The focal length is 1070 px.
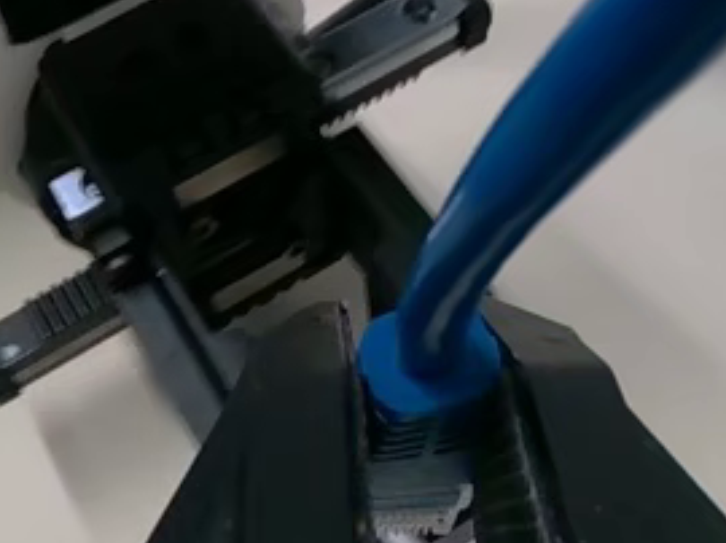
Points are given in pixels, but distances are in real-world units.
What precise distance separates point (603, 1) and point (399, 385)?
0.123ft

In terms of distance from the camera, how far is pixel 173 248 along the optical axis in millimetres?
161

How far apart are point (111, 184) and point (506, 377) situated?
91 millimetres

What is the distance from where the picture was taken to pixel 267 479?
0.069 m

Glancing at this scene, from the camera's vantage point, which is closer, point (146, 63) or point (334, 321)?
point (334, 321)

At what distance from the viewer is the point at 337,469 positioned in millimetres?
70

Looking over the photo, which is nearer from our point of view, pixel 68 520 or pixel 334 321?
pixel 334 321

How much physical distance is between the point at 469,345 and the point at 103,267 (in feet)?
0.329

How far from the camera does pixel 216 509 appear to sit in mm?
68

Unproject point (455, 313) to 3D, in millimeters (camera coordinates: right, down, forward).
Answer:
(6, 3, 74)

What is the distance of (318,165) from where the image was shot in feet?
0.571

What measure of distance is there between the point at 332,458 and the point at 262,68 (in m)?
0.102

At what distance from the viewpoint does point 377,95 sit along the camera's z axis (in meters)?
0.181

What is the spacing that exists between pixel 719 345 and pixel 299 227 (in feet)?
0.328

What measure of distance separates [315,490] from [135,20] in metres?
0.108

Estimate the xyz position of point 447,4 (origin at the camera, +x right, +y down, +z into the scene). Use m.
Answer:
(0.014, -0.045, 0.177)

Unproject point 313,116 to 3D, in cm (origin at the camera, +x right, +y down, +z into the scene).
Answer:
(-0.8, -2.4, 16.6)

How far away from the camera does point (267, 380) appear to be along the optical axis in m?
0.079

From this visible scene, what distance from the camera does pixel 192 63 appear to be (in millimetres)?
159

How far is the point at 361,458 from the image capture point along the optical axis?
0.071 metres
